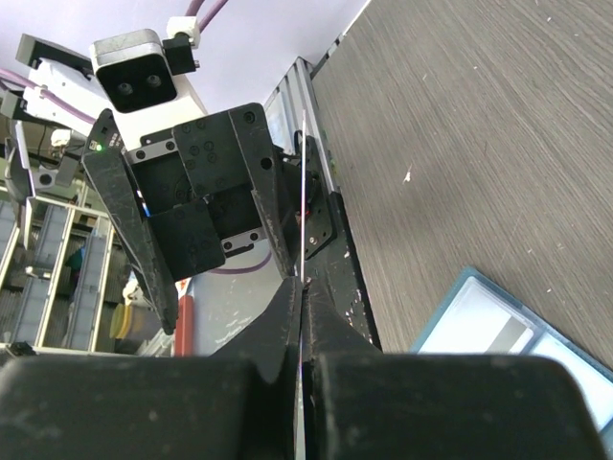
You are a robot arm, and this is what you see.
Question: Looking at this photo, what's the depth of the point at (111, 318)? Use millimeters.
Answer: 3561 millimeters

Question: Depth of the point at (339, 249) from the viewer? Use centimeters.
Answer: 52.1 centimeters

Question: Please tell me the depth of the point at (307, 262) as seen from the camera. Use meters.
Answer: 0.569 meters

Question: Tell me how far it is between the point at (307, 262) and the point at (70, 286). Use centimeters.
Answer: 370.5 centimeters

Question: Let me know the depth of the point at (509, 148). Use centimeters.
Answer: 36.2 centimeters

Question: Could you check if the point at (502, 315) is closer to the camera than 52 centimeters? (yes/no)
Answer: yes

